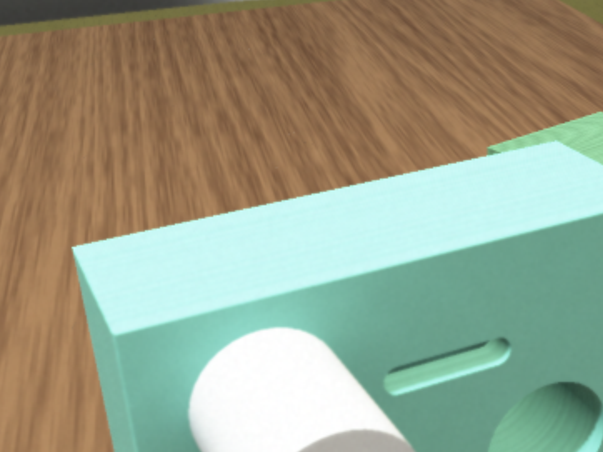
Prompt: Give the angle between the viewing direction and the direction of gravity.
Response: Around 66 degrees

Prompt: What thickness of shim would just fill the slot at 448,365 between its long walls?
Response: Around 0.8 cm

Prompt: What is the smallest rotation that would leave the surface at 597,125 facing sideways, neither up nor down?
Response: Around 90 degrees

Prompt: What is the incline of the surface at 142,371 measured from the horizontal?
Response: Around 90 degrees

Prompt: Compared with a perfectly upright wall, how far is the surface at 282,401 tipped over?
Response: Around 75 degrees

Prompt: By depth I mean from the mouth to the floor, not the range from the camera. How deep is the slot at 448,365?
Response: Around 1.0 cm

